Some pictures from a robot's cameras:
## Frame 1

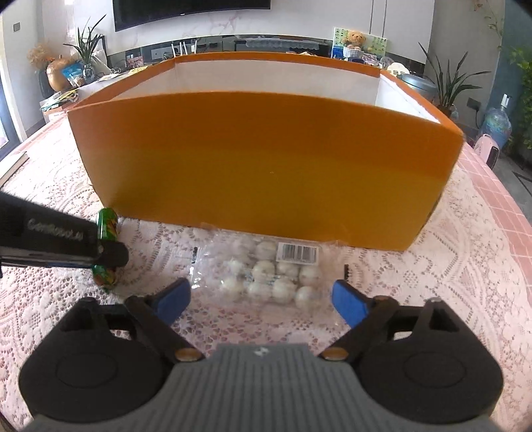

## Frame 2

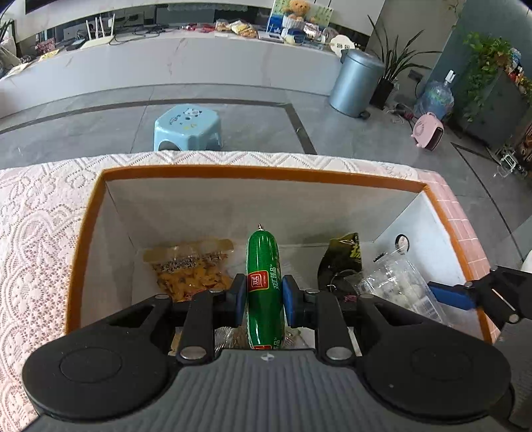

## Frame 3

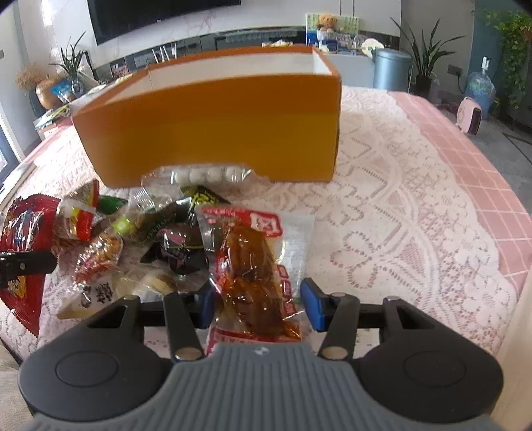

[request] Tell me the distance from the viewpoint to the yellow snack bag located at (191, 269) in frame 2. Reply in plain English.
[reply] The yellow snack bag located at (191, 269) in frame 2 sits about 20.9 cm away.
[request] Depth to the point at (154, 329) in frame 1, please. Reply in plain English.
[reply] It's roughly 6.8 cm from the lens.
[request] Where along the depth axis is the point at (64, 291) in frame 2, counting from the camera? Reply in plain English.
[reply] Close to 18.3 cm.
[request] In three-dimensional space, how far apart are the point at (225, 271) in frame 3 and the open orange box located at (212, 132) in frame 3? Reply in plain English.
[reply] Approximately 14.5 cm.
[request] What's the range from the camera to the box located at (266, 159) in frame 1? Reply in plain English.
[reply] 14.8 cm from the camera.
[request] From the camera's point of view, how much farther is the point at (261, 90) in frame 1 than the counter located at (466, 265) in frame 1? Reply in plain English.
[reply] Approximately 12.3 cm.
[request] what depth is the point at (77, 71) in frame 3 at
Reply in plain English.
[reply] 137.8 cm or so.
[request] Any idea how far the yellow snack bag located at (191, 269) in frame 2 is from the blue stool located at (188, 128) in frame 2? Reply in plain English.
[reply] About 68.6 cm.
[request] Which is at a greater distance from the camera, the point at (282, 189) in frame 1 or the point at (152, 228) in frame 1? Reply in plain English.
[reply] It would be the point at (152, 228) in frame 1.
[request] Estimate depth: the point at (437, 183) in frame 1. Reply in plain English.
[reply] Estimated at 13.7 cm.
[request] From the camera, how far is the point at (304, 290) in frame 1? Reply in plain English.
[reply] 15.6 cm.
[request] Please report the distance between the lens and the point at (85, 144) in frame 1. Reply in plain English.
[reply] 15.5 cm or so.
